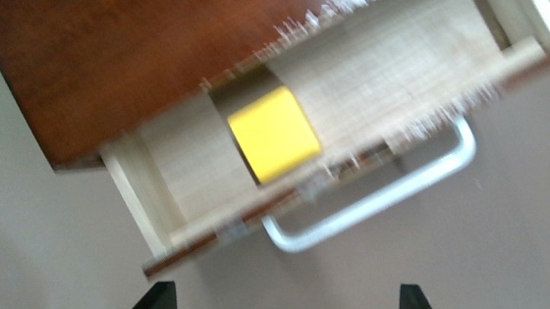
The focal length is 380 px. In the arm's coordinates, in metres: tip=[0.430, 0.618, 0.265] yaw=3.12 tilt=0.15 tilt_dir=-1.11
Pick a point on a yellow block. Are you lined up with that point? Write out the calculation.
Yellow block: pixel (274, 133)
Going straight down, the gripper lands at: (311, 238)
Gap right in the image: about -0.024 m
Gap up in the image: about 0.077 m
Image right, in the arm's axes = (cos(yaw), sin(yaw)) = (cos(3.12), sin(3.12)) = (-1.000, 0.022)
Image up, in the arm's axes = (-sin(yaw), cos(yaw)) = (-0.022, -1.000)
Move = gap right * image right + gap up * image up = -0.024 * (-1.000, 0.022) + 0.077 * (-0.022, -1.000) = (0.022, -0.078) m
Target = tip + move = (0.430, 0.618) + (0.022, -0.078) = (0.452, 0.540) m
Length of the move = sqrt(0.022^2 + (-0.078)^2) = 0.081 m
Lined up (within 0.02 m)? 0.081 >= 0.02, so no
